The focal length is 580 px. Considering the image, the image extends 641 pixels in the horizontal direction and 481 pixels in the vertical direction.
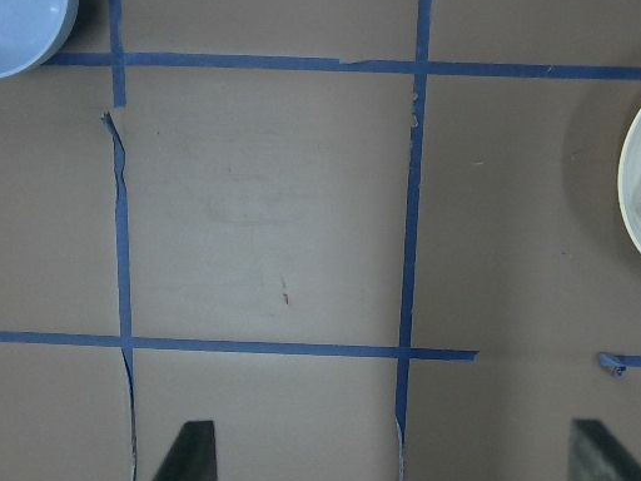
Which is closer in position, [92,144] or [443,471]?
[92,144]

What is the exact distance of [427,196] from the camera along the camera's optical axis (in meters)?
0.479

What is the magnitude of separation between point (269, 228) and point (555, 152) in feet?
0.799

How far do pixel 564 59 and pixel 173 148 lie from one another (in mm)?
324

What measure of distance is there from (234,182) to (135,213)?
9.0cm

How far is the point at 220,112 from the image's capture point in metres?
0.477

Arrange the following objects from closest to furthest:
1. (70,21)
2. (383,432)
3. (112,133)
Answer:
(70,21) → (112,133) → (383,432)

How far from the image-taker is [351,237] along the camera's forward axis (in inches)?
19.34

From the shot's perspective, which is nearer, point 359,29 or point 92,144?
point 359,29

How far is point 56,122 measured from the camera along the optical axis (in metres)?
0.488

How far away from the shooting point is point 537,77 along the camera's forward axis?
0.453 m

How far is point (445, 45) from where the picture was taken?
0.454 meters

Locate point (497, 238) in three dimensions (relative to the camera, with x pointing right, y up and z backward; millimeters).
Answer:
(149, 2, -482)

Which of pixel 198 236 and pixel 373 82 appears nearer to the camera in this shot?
pixel 373 82

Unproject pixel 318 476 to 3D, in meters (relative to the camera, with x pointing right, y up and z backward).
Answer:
(-0.002, -0.217, -0.539)

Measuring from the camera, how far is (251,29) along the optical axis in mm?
462

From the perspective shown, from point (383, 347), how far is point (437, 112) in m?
0.206

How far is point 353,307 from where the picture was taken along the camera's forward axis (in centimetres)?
50.4

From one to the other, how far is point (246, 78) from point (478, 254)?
0.242 metres

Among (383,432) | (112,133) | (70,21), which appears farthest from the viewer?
(383,432)

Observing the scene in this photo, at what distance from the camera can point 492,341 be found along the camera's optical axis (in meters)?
0.501

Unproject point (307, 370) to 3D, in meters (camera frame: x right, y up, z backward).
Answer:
(-0.011, -0.115, -0.519)

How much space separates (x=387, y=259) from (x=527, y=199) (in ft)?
0.414
